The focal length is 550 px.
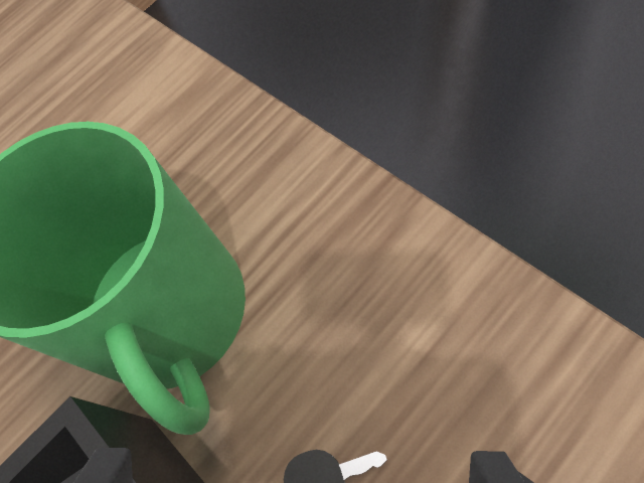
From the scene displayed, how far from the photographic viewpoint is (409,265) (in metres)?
0.271

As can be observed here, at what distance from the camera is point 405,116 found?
1.228m

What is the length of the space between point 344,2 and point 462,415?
135.6 centimetres

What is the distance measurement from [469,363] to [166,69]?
0.851ft

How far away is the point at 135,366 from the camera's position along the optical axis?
17.9 centimetres

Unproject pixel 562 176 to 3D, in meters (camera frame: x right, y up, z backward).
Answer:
(0.481, 0.130, -1.106)

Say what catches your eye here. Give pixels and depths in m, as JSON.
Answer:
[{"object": "mug", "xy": [77, 248], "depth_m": 0.266}, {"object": "key", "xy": [328, 467], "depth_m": 0.234}]

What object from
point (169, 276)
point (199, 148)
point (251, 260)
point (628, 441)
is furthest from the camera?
point (199, 148)

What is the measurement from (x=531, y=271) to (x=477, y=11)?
1233mm

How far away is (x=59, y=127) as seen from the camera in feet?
0.691

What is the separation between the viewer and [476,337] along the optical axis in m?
0.251

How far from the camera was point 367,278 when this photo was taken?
0.271 metres

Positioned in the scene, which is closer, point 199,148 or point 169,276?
point 169,276

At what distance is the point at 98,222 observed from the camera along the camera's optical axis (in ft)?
0.872

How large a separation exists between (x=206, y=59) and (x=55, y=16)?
0.448ft

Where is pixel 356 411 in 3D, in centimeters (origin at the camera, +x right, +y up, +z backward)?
(1.5, -7.6, -24.6)

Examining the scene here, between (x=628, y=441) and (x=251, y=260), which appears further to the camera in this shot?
(x=251, y=260)

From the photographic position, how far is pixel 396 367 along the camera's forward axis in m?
0.251
